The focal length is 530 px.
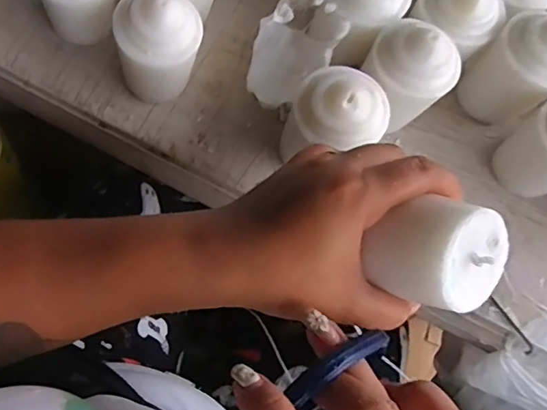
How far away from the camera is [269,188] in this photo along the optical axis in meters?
0.27

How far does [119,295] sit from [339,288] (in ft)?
0.35

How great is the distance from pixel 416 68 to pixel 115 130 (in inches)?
8.05

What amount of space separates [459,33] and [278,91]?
0.12 metres

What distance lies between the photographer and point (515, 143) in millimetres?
410

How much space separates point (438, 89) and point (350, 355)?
20.8cm

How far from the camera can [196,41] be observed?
0.34 metres

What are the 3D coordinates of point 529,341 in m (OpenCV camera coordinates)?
(0.166, 0.094, 0.391)

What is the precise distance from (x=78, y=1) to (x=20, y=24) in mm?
77

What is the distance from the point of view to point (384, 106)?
1.144 ft

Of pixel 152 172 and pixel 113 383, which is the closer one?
pixel 113 383

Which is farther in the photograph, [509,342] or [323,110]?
[509,342]

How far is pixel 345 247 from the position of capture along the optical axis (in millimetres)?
253

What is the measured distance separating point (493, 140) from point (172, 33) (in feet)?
0.82

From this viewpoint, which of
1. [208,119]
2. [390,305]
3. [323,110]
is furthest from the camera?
[208,119]

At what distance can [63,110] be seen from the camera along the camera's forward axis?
374 millimetres

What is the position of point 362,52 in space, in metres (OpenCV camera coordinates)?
(0.055, -0.102, 0.383)

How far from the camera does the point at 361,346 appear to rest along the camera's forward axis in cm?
23.9

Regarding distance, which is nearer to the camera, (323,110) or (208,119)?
(323,110)

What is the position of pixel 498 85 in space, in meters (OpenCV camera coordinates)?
(0.147, -0.080, 0.407)

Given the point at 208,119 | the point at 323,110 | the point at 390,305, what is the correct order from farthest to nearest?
the point at 208,119
the point at 323,110
the point at 390,305

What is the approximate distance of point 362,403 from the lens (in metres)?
0.20

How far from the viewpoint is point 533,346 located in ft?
1.28
